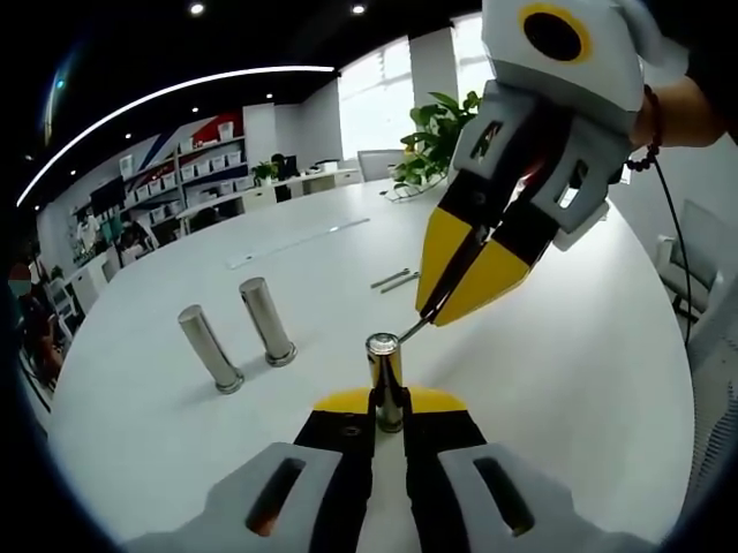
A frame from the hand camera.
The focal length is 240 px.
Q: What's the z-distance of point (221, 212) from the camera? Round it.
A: 126 inches
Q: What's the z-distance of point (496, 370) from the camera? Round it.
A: 6 inches
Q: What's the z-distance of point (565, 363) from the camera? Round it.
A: 5 inches
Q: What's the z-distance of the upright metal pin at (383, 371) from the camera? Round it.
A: 4 inches
